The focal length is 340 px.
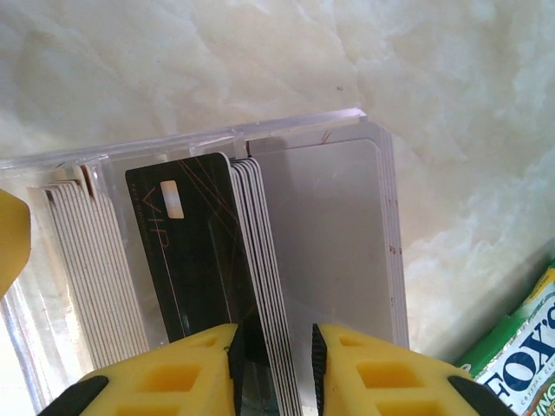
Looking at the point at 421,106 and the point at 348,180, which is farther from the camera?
the point at 421,106

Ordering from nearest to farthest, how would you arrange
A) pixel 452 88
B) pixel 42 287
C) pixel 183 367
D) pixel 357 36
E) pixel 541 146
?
pixel 183 367
pixel 42 287
pixel 357 36
pixel 452 88
pixel 541 146

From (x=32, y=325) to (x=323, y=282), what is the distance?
11.4 centimetres

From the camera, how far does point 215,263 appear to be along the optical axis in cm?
8.9

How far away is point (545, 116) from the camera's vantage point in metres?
0.200

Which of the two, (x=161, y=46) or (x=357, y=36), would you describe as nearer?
(x=161, y=46)

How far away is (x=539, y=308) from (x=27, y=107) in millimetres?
269

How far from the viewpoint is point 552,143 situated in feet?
0.674

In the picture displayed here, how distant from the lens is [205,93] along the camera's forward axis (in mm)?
137

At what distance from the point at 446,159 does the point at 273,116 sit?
3.87 inches

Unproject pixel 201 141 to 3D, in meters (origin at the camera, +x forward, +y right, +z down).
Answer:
(0.136, -0.030, -0.028)

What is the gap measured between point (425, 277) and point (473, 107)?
0.096m

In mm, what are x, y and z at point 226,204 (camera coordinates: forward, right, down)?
(82, -12, -2)

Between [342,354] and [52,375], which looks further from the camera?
[52,375]

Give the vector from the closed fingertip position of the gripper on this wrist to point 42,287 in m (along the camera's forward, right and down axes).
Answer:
(0.033, -0.088, -0.007)

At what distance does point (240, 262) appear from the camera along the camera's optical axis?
84mm

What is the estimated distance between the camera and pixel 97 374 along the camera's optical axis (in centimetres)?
6.5

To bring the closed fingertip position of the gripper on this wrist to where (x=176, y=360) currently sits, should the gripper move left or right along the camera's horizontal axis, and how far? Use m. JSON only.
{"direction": "left", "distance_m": 0.022}

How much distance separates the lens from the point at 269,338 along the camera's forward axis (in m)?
0.088

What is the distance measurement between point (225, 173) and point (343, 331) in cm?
4.8

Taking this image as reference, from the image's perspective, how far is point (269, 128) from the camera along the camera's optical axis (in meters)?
0.145

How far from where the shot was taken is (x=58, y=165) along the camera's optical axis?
0.123 m

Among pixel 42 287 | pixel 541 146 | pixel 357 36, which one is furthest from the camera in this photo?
pixel 541 146

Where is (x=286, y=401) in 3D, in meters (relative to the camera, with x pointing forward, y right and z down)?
(0.097, 0.003, 0.054)

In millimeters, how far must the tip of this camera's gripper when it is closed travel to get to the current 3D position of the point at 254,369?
11

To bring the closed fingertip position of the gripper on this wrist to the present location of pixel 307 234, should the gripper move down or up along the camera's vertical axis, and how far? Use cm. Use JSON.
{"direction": "up", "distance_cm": 2.9}

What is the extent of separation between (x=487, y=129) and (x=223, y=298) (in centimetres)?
17.6
